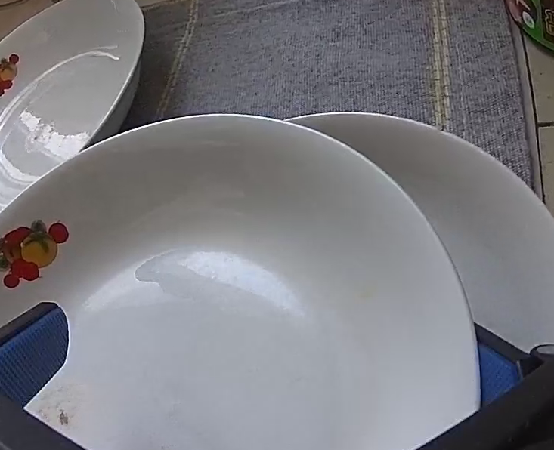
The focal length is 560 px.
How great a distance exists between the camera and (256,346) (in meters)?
0.157

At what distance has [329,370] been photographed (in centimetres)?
14.4

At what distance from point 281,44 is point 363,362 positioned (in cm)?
18.3

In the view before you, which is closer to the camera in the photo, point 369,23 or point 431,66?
point 431,66

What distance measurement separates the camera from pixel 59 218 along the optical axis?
0.572 feet

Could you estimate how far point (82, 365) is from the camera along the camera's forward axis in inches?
6.67

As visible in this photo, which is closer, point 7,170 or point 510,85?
point 510,85

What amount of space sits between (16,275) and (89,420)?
0.176ft

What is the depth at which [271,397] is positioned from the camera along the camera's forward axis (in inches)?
5.81

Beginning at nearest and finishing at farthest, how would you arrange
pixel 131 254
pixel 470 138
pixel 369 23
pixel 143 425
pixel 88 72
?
1. pixel 143 425
2. pixel 131 254
3. pixel 470 138
4. pixel 369 23
5. pixel 88 72

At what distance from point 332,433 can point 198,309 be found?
0.057 m

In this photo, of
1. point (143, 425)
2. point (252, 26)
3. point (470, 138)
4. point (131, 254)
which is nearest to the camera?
point (143, 425)

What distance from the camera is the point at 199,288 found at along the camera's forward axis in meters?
0.170

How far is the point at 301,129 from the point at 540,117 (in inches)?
4.25

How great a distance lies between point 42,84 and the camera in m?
0.344

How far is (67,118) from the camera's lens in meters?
0.311

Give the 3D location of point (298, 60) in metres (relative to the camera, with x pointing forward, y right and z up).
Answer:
(0.260, 0.010, 0.078)

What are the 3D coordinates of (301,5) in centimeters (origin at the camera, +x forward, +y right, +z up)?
(28.3, 1.4, 11.6)

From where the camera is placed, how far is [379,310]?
136 millimetres

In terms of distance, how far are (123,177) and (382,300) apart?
3.56 inches

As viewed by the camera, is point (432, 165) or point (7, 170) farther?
point (7, 170)

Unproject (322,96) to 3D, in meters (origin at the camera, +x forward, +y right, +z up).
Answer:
(0.244, 0.020, 0.057)
